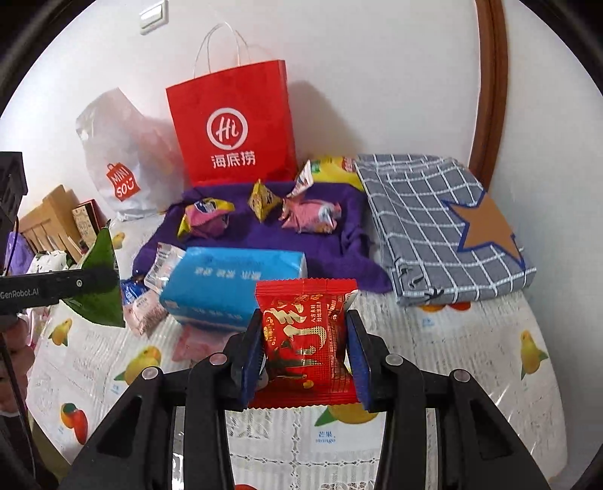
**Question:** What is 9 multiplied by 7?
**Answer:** Nine multiplied by seven is 63.

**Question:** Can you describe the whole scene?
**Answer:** A table with a fruit-patterned cover holds a red packet between the jaws of a black gripper, with a blue pack and several small colourful packets nearby. Behind them are a purple cloth, a grey checked fabric item with a star on it, a red paper bag and a white plastic bag. A pale wall with a light switch forms the background.

**Question:** Please give distance of the red snack packet at 305,336 from the folded grey checked cloth at 445,222. Use inches.
**Answer:** 13.5

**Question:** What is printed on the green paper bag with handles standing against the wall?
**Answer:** The bag is red; it has "Hi" and Chinese characters in white.

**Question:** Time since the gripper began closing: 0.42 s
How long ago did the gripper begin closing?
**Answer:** The gripper began closing 0.42 s ago.

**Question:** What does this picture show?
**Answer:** A black gripper is positioned around a red packet on a fruit-patterned tablecloth, with other wrapped items, bags and cloths behind it.

